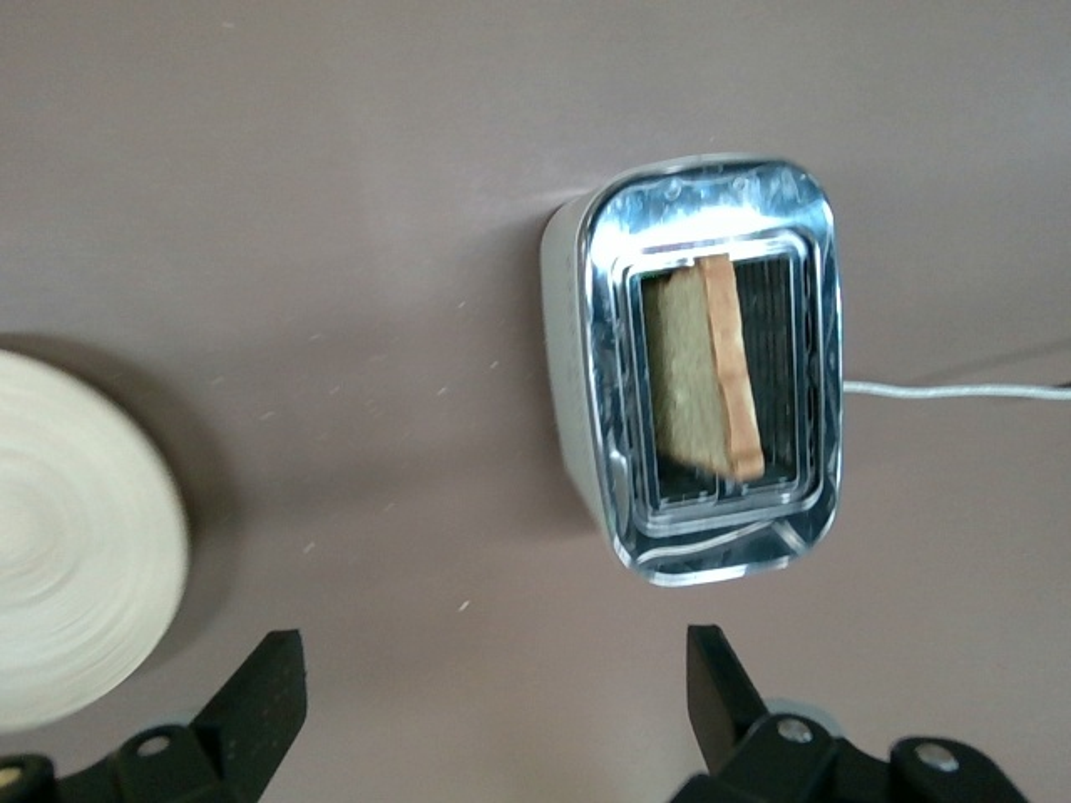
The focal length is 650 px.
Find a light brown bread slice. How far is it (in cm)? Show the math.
Location: (696, 360)
Opposite edges: (681, 267), (713, 472)
Size in the image = √((713 - 681)² + (472 - 267)²) = 207 px
Real size ≈ 11.2 cm
Distance from the camera = focal length · real size / size in the image = 650 · 11.2 / 207 = 35.2 cm
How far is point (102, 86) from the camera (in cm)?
45.4
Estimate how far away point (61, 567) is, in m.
0.518
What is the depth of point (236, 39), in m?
0.459
